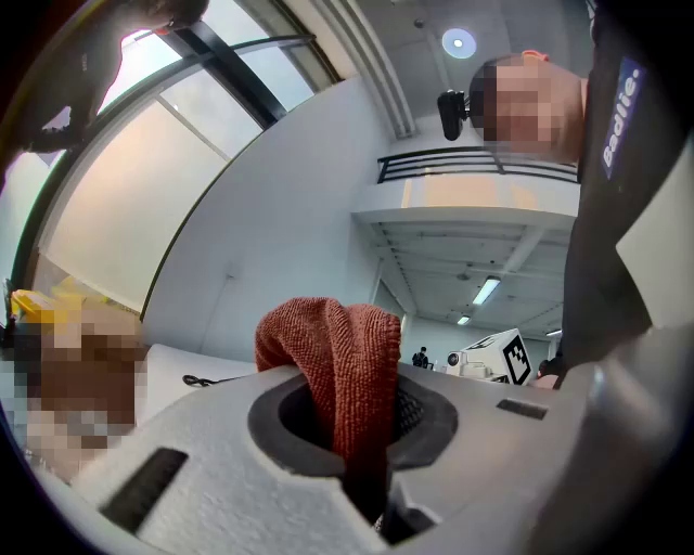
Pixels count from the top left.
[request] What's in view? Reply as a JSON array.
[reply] ["reddish-brown cloth", "grey gripper", "people", "windows", "balcony railing", "ceiling lights", "white box-like object with a black-and-white marker"]
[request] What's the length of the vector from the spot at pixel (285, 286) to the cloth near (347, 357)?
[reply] The distance is about 120 centimetres.
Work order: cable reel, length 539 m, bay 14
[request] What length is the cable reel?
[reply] The cable reel is 539 m long.
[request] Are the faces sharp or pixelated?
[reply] Pixelated
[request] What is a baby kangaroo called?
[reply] A joey
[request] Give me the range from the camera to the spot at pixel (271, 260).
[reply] 105 centimetres.
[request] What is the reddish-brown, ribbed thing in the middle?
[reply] It is a piece of cloth, like a small towel.
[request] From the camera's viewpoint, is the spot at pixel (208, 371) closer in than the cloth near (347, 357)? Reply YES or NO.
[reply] NO
